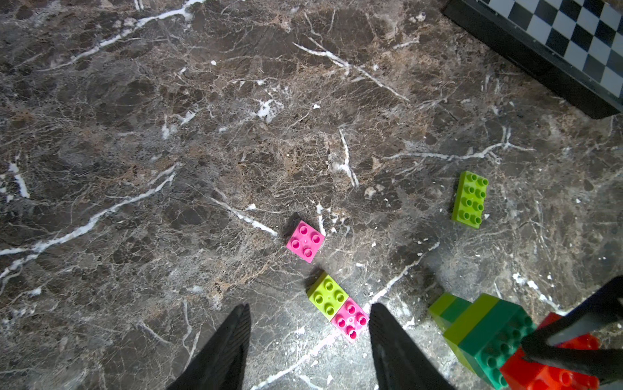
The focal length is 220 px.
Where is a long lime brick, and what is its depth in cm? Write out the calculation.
Position in the image: (469, 199)
Edge pixels: (465, 224), (475, 173)
Span in the image = √((475 - 465)² + (224 - 173)²) = 52 px
Real span ≈ 6.3 cm
Depth = focal length · real span / span in the image = 220 · 6.3 / 52 = 26.7 cm
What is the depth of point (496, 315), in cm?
20.2
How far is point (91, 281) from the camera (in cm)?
22.2
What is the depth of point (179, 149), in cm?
25.1
